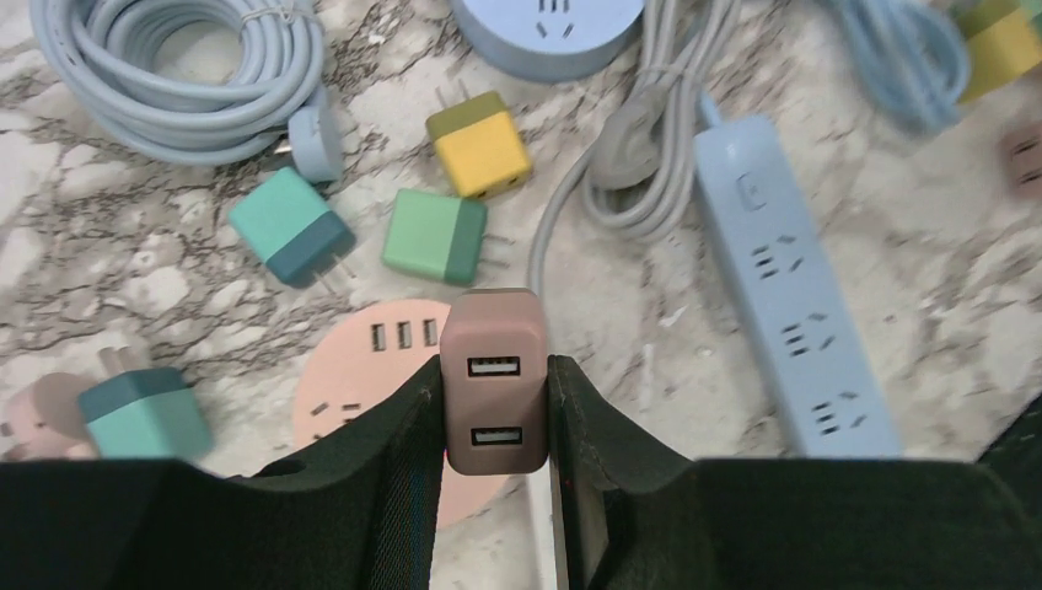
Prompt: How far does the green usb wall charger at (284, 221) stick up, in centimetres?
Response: Around 2.7 cm

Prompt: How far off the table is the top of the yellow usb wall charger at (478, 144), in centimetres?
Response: Around 2.7 cm

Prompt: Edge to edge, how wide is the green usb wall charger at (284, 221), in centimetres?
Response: Around 4.9 cm

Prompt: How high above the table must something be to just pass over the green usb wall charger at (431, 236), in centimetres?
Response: Around 2.7 cm

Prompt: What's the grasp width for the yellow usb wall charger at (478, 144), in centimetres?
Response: Around 4.1 cm

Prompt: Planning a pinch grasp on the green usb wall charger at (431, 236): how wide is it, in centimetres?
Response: Around 4.4 cm

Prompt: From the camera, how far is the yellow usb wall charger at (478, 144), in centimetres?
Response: Around 26.4 cm

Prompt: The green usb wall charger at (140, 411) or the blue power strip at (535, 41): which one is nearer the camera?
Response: The green usb wall charger

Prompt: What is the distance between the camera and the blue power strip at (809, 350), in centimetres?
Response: Around 26.6 cm

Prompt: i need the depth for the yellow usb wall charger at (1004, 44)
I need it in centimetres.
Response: Around 28.4 cm

